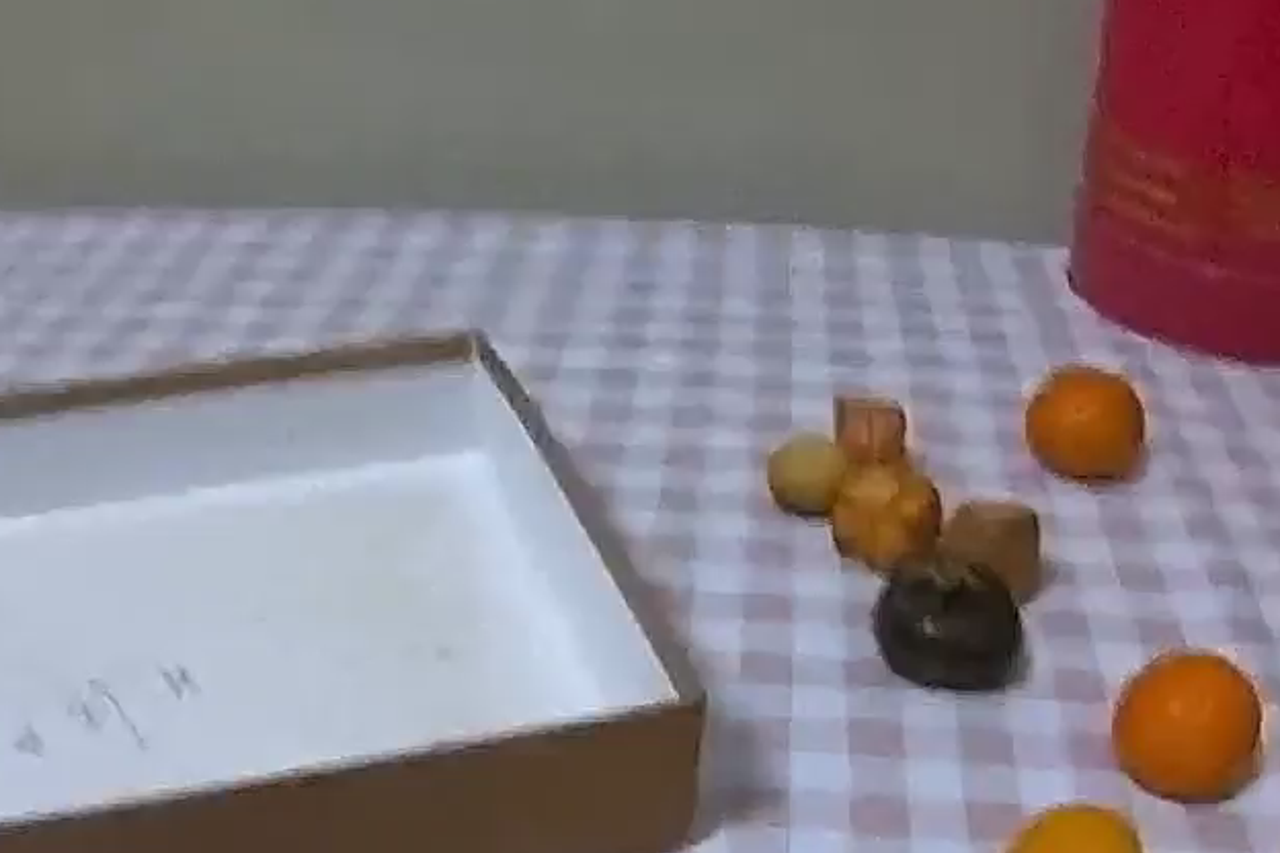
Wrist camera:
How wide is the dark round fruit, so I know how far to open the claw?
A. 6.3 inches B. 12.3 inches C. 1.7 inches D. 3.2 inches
C
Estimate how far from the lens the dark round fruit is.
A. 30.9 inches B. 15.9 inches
B
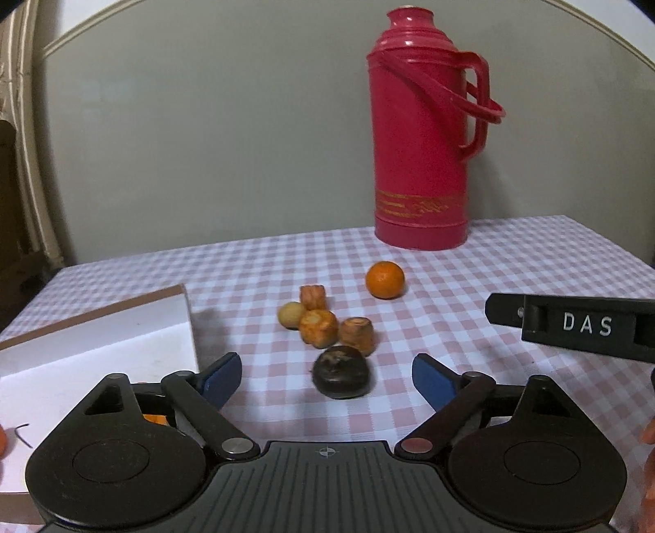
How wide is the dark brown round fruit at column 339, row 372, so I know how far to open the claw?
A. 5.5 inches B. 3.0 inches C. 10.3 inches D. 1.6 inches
D
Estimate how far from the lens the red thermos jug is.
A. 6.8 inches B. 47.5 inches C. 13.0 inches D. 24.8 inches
C
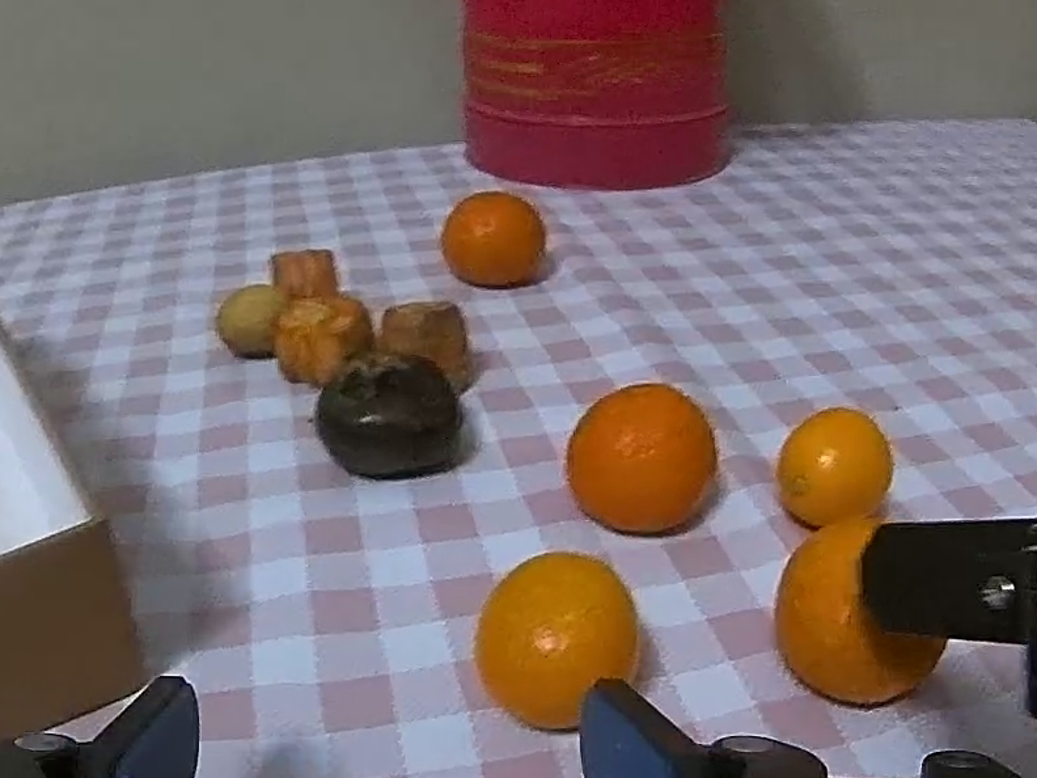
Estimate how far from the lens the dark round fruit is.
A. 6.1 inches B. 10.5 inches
B
